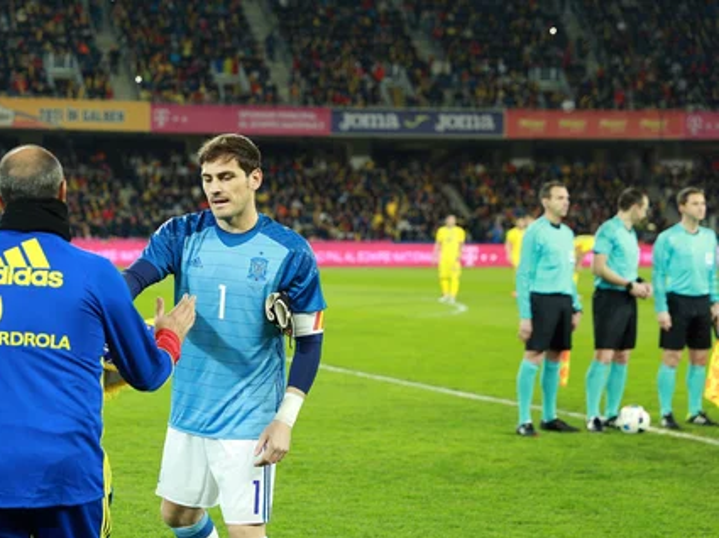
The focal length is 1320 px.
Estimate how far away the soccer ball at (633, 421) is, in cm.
1168.8
